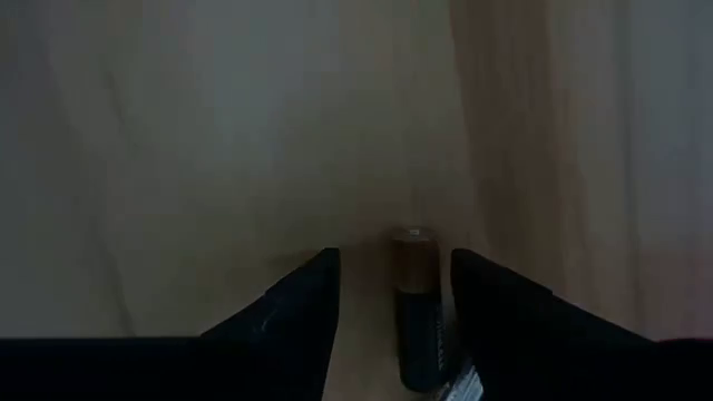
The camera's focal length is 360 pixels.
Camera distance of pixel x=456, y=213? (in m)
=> 0.109 m
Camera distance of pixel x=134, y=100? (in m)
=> 0.098 m
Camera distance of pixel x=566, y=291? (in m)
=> 0.115 m
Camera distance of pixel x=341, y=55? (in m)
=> 0.099 m
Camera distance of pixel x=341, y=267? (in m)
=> 0.109 m
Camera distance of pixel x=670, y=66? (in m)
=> 0.105 m
